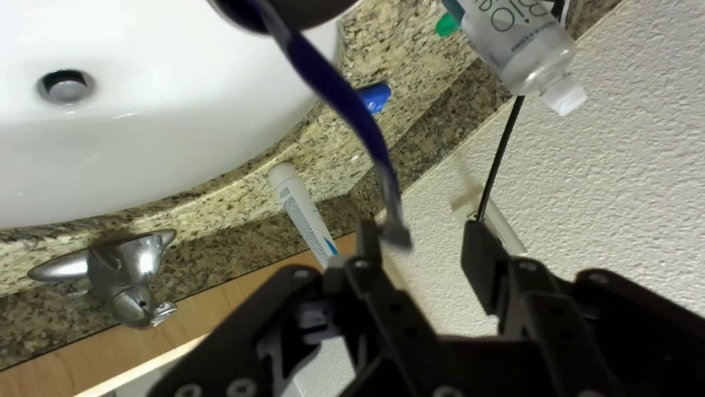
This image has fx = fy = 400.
Please compare point (80, 205) and point (194, 253) and say which is nearer to the camera. Answer: Point (80, 205) sits closer.
Estimate the camera's range to point (651, 119). Answer: Approximately 45.2 cm.
How far away from the viewer does point (110, 359) sit? Answer: Somewhere near 49.3 cm.
What distance is point (632, 172) from the camera at? Answer: Looks like 47.6 cm.
